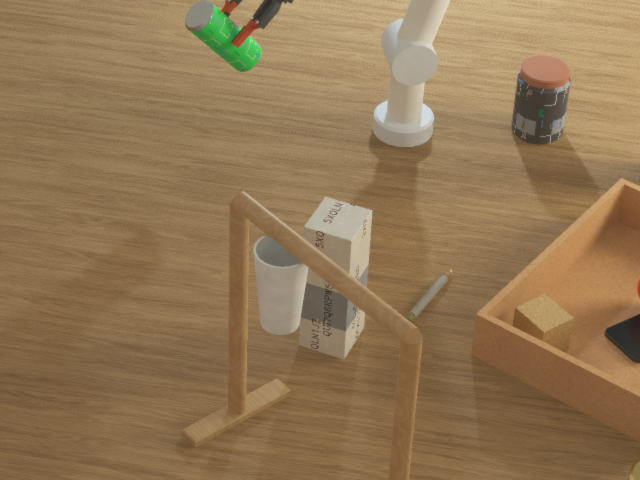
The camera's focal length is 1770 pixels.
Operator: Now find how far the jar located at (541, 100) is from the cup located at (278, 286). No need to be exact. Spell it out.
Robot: Three feet.
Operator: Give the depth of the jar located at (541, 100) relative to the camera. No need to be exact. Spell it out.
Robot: Nine feet.
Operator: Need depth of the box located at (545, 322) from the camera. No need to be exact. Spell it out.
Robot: Eight feet.
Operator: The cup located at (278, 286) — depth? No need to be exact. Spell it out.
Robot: Seven feet.
